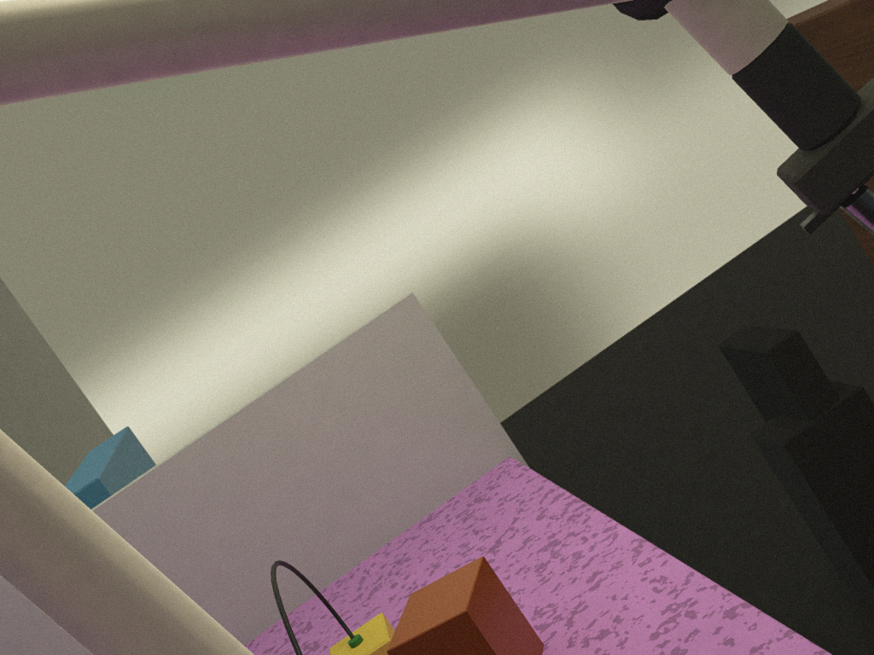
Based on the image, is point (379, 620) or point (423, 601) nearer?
point (423, 601)

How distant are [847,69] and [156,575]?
172.9cm

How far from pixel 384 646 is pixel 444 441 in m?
0.402

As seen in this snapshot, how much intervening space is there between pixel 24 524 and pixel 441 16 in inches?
11.62

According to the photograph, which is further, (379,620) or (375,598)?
(375,598)

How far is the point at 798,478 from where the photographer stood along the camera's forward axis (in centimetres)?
223.1

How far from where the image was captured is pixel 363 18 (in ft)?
1.793

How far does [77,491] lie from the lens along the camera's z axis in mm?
2305

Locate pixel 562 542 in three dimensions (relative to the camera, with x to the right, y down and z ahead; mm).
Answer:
(107, 183, 1016)

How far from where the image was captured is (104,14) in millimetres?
495

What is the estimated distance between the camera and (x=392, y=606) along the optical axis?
112.7cm

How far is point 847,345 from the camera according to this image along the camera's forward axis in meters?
3.614

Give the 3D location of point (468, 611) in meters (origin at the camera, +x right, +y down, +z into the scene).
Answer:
(0.020, 0.184, 0.777)

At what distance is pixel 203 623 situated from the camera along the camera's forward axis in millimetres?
488

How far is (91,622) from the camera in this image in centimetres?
46.8

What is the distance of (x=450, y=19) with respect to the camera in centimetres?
57.2

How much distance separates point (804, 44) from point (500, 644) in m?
0.422

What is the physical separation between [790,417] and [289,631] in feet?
5.590

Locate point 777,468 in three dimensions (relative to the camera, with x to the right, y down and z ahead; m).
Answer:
(0.655, 0.271, 2.304)

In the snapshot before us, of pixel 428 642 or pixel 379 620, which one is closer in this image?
pixel 428 642

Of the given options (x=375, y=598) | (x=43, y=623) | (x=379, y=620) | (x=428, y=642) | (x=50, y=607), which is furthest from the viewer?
(x=43, y=623)

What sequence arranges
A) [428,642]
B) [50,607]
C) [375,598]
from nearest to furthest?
[50,607] < [428,642] < [375,598]

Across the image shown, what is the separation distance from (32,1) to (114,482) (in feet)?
6.742
